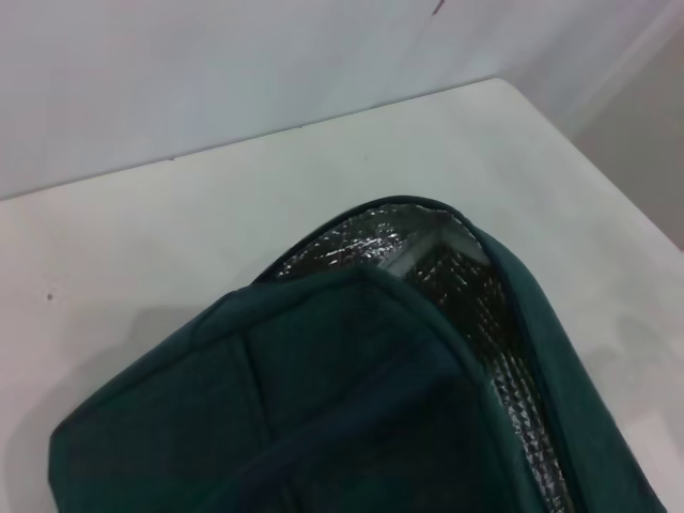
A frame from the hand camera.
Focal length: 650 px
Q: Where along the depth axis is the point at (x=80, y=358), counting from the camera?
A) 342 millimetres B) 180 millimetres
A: A
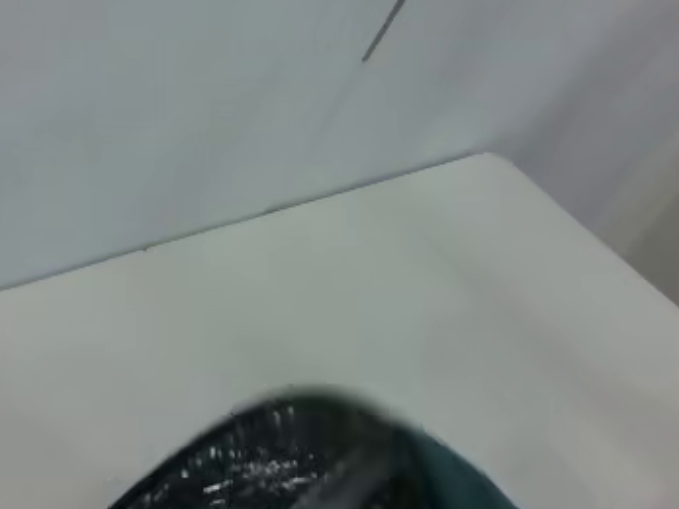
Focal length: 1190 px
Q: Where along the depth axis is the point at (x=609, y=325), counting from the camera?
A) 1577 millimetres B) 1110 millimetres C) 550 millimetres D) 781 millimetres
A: D
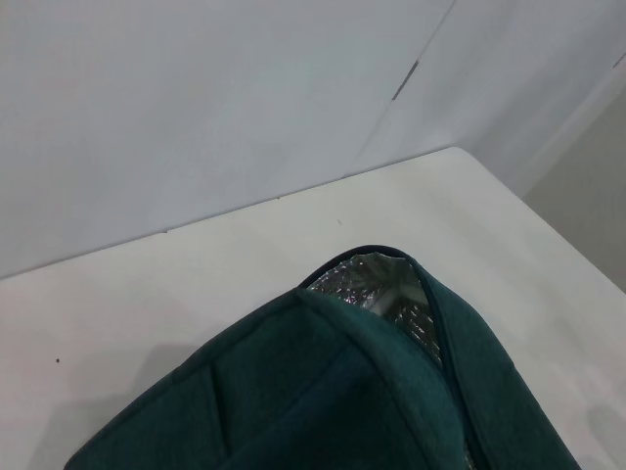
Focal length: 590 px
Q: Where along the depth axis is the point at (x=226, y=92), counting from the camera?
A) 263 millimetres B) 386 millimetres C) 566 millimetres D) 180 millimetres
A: B
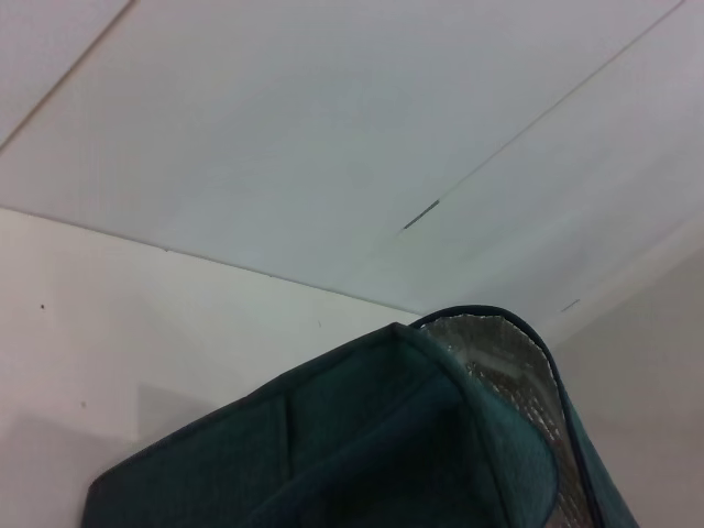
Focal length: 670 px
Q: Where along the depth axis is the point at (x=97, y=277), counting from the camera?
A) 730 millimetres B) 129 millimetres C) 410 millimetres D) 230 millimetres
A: C
